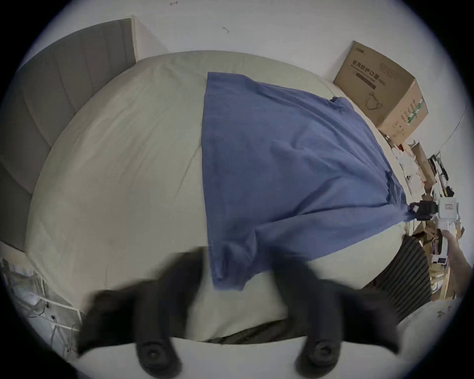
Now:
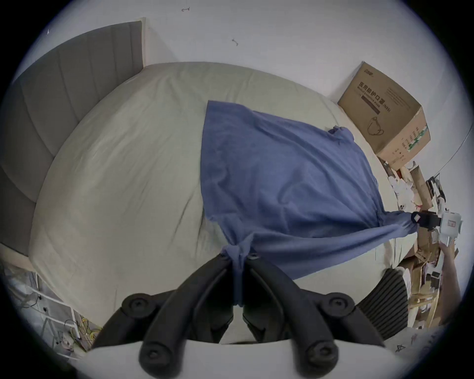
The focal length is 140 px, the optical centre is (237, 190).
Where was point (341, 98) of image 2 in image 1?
[336, 77]
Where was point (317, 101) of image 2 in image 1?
[314, 78]
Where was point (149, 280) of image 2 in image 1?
[146, 251]
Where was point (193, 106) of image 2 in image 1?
[191, 80]
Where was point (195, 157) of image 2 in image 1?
[198, 117]
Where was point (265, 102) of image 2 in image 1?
[262, 76]
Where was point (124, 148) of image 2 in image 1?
[122, 120]
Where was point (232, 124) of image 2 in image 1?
[234, 91]
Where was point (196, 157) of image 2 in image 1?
[200, 116]
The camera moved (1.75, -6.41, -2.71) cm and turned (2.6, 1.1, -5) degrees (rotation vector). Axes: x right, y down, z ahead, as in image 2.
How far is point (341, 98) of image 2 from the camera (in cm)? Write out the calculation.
Same point in image 1: (336, 77)
Lens distortion: too large to triangulate
Depth ≈ 79.7 cm
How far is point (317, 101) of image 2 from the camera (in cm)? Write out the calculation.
Same point in image 1: (314, 78)
Lens distortion: too large to triangulate
Depth ≈ 63.4 cm
